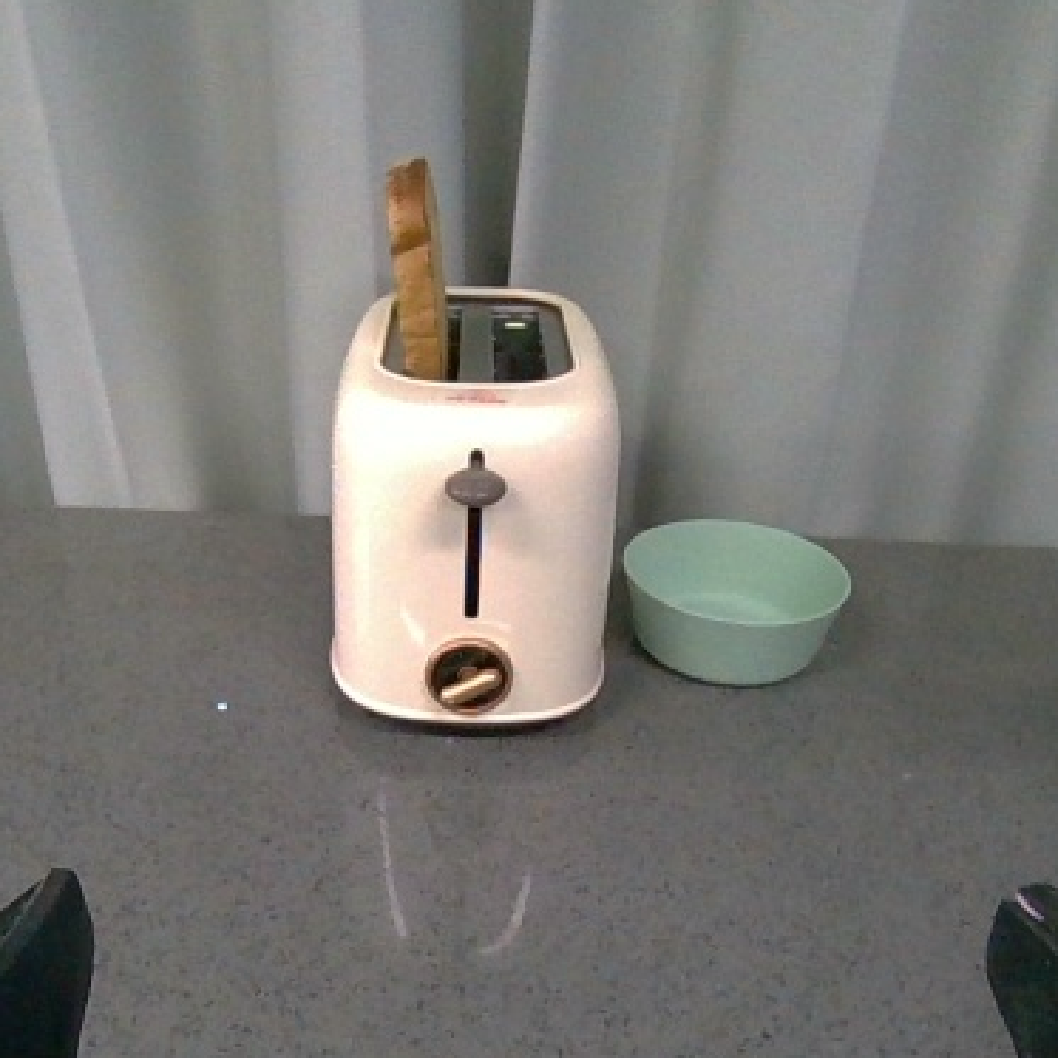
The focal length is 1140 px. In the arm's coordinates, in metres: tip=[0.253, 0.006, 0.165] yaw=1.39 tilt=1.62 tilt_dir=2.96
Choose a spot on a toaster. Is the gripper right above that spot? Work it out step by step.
Toaster: pixel (477, 523)
Where the gripper would land: below the image
Gap right in the image ≈ 0.015 m
Gap up in the image ≈ 0.372 m
Image right, in the arm's axes = (cos(yaw), sin(yaw)) = (cos(1.39), sin(1.39)) = (0.180, 0.984)
Image up, in the arm's axes = (-sin(yaw), cos(yaw)) = (-0.984, 0.180)
Move = gap right × image right + gap up × image up = 0.015 × (0.180, 0.984) + 0.372 × (-0.984, 0.180) = (-0.363, 0.082) m
Target = tip + move = (0.253, 0.006) + (-0.363, 0.082) = (-0.110, 0.088) m
Length of the move = √((-0.363)² + 0.082²) = 0.372 m
Lined up (within 0.02 m)? 0.372 ≥ 0.02, so no
